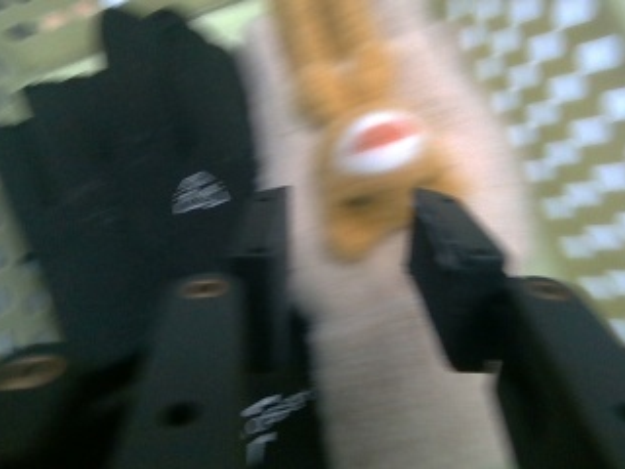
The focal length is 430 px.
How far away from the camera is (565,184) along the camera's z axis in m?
0.136

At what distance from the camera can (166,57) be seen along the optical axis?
6.74 inches

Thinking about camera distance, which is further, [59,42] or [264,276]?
[59,42]

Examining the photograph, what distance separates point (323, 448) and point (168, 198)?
98 millimetres

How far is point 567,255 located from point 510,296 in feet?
0.292

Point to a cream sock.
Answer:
[399, 323]

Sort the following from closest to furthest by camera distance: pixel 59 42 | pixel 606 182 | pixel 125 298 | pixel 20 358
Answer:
1. pixel 20 358
2. pixel 606 182
3. pixel 125 298
4. pixel 59 42

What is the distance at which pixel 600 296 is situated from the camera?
0.136m

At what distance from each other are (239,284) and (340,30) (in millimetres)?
112

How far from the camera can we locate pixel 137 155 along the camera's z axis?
15.4 centimetres

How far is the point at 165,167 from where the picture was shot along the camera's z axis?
0.502 ft

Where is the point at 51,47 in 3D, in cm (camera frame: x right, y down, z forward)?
(-12.1, -8.7, 19.9)

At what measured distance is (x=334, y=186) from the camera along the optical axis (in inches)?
5.42

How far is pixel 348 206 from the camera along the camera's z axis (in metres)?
0.130

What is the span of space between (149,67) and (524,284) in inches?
6.17

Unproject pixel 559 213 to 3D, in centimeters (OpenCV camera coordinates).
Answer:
(8.5, -0.7, 14.3)

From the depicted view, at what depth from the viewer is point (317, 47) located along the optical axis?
0.503ft

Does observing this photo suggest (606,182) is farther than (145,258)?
No
